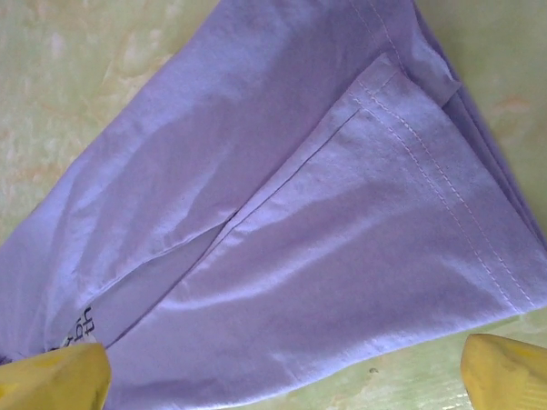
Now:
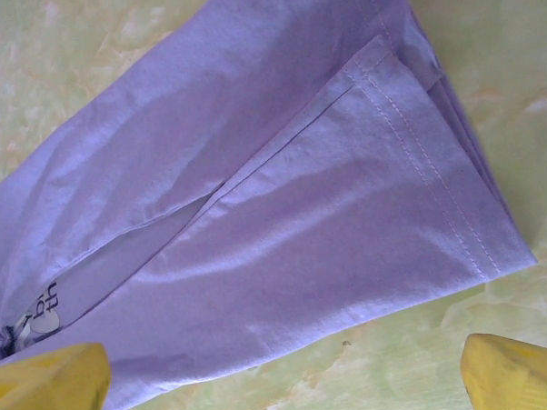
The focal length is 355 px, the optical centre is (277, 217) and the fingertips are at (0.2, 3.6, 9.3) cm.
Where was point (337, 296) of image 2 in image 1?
[360, 327]
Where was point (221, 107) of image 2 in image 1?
[227, 132]
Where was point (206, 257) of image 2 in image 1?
[226, 285]
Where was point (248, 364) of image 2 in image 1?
[276, 391]
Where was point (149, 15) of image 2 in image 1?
[148, 38]
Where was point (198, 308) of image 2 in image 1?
[224, 335]
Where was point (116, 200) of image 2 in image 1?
[136, 229]
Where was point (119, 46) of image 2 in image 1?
[123, 73]
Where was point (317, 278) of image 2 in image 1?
[339, 307]
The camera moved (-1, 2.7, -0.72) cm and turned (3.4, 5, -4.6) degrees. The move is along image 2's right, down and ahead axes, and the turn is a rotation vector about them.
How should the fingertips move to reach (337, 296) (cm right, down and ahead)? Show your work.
Match in image 1: (360, 327)
Lens distortion: small
With the camera's turn undone = (360, 327) rotated by (-3.4, -5, 4.6) degrees = (319, 354)
Disparity in y = 354 − 296 = 58 px
Pixels from centre = 354 − 217 = 137 px
Depth = (focal length × move down − pixels from centre × move ahead) ÷ disparity = (355 × 2.7 − 137 × (-0.72)) ÷ 58 = (958.5 − (-98.64)) ÷ 58 = 1057.14 ÷ 58 = 18.2 cm
Right of the camera = (x − centre x) × depth ÷ focal length = (337 − 277) × 18.2 ÷ 355 = 3.1 cm
Down from the camera = (y − centre y) × depth ÷ focal length = (296 − 217) × 18.2 ÷ 355 = 4.1 cm
Offset = (right, down, depth) − fingertips = (3.1, 4.1, 18.2) − (0.2, 3.6, 9.3) = (2.9, 0.5, 8.9) cm
Between the fingers? no
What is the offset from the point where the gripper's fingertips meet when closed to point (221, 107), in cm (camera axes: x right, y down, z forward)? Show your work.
Match in image 1: (227, 132)
Lens distortion: small
With the camera's turn undone = (227, 132) rotated by (-3.4, -5, 4.6) degrees = (202, 148)
Disparity in y = 148 − 107 = 41 px
Pixels from centre = 148 − 217 = -69 px
Depth = (focal length × move down − pixels from centre × move ahead) ÷ disparity = (355 × 2.7 − (-69) × (-0.72)) ÷ 41 = (958.5 − 49.68) ÷ 41 = 908.82 ÷ 41 = 22.2 cm
Right of the camera = (x − centre x) × depth ÷ focal length = (221 − 277) × 22.2 ÷ 355 = -3.5 cm
Down from the camera = (y − centre y) × depth ÷ focal length = (107 − 217) × 22.2 ÷ 355 = -6.9 cm
Offset = (right, down, depth) − fingertips = (-3.5, -6.9, 22.2) − (0.2, 3.6, 9.3) = (-3.7, -10.5, 12.9) cm
Between the fingers? no
